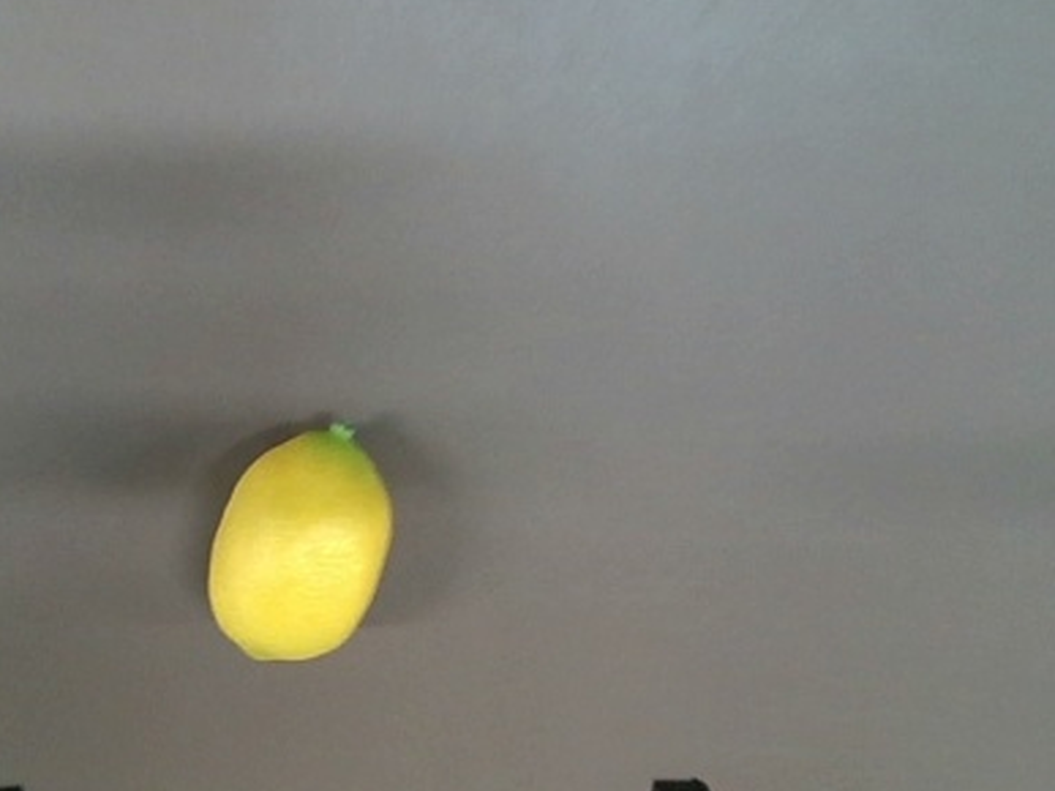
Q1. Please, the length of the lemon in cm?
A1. 8.7

